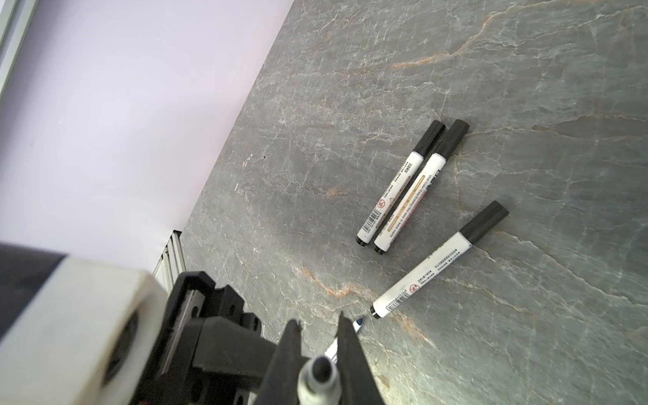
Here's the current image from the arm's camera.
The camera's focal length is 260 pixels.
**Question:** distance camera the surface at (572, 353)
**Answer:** 162 mm

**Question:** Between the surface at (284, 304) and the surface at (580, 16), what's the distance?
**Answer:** 388 mm

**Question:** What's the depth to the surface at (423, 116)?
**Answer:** 269 mm

